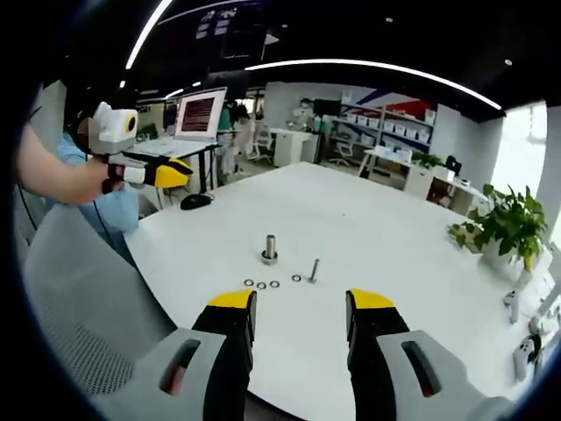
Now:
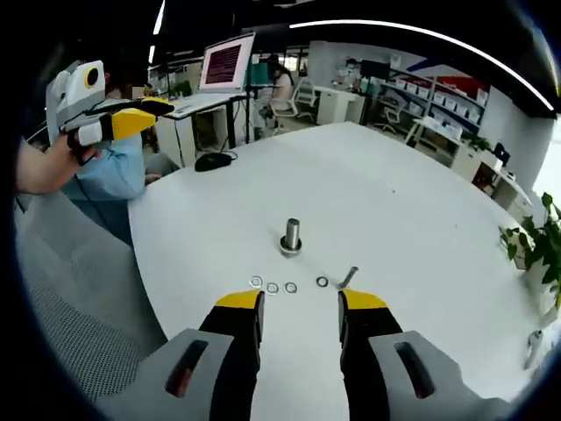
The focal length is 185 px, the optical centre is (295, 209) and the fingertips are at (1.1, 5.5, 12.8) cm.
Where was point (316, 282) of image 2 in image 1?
[292, 279]
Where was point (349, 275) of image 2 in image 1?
[314, 268]
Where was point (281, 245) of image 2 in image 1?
[263, 256]
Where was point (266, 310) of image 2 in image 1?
[257, 308]
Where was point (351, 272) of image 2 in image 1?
[315, 265]
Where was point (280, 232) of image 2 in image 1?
[260, 249]
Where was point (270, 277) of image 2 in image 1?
[258, 279]
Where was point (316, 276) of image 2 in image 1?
[292, 275]
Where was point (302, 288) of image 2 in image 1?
[283, 283]
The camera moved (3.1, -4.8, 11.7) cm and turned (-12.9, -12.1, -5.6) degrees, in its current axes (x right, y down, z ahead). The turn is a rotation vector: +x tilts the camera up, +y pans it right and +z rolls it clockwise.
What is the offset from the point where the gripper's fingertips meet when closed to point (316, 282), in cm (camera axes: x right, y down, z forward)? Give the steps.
Same point in image 1: (292, 279)
Lens distortion: small
Corrected for the turn = (292, 279) rotated by (12.9, 12.1, 5.6) degrees = (326, 236)
Parallax in y = 236 - 282 = -46 px
Pixels from centre = 236 - 209 = 27 px
Depth = (focal length × move down - pixels from centre × move ahead) / parallax = (185 × (-4.8) - 27 × 11.7) / (-46) = (-888 - 315.9) / (-46) = -1203.9 / (-46) = 26.2 cm
Right of the camera ≈ 3.2 cm
Down from the camera ≈ 10.9 cm
Offset = (right, down, depth) - fingertips = (3.2, 10.9, 26.2) - (1.1, 5.5, 12.8) = (2.1, 5.4, 13.4) cm
Between the fingers? no
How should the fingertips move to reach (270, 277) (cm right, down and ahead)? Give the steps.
Same point in image 1: (258, 279)
Lens distortion: small
Corrected for the turn = (258, 279) rotated by (12.9, 12.1, 5.6) degrees = (294, 232)
Parallax in y = 232 - 277 = -45 px
Pixels from centre = 232 - 209 = 23 px
Depth = (focal length × move down - pixels from centre × move ahead) / parallax = (185 × (-4.8) - 23 × 11.7) / (-45) = (-888 - 269.1) / (-45) = -1157.1 / (-45) = 25.7 cm
Right of the camera ≈ -3.7 cm
Down from the camera ≈ 10.0 cm
Offset = (right, down, depth) - fingertips = (-3.7, 10.0, 25.7) - (1.1, 5.5, 12.8) = (-4.8, 4.5, 12.9) cm
Between the fingers? no
